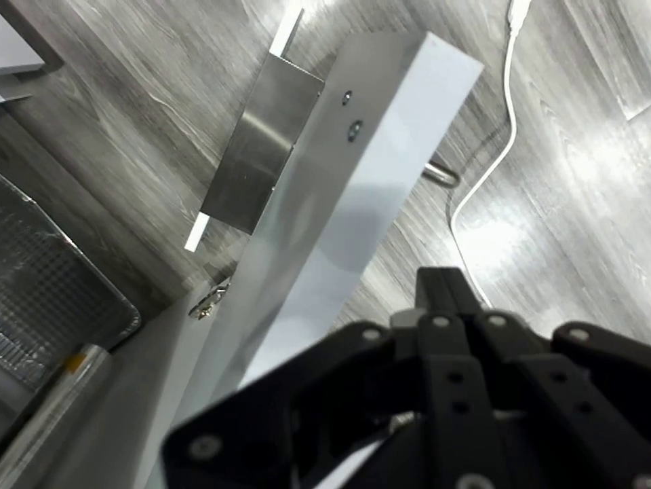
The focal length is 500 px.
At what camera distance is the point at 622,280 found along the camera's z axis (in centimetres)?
106.5

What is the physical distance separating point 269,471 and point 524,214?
1.014m

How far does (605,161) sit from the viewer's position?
0.961 m

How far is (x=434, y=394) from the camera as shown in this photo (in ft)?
0.301

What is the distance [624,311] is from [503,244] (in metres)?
0.342

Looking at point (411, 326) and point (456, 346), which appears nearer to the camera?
point (456, 346)

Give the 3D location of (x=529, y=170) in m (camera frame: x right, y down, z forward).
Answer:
(0.403, -0.146, 0.969)

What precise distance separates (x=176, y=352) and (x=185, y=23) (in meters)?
0.553

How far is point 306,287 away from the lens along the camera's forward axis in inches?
5.78

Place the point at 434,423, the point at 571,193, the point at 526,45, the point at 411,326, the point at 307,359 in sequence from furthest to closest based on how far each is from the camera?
1. the point at 571,193
2. the point at 526,45
3. the point at 411,326
4. the point at 307,359
5. the point at 434,423

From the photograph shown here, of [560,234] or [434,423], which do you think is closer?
[434,423]

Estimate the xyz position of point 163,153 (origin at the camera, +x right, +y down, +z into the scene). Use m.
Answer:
(-0.306, -0.171, 0.957)

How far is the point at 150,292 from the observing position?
1.068 metres

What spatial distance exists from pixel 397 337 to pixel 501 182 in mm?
925

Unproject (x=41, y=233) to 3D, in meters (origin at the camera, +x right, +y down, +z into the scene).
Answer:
(-0.560, -0.021, 1.012)

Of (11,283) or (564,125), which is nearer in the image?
(564,125)

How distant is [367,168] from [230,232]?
89.9cm

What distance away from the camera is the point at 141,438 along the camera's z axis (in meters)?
0.596

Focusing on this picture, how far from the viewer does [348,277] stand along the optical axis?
0.146 m

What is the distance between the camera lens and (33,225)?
100.6 cm

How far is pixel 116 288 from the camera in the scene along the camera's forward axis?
106.0 cm

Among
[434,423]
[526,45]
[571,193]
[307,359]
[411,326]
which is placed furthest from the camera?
[571,193]

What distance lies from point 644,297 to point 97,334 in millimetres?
1203
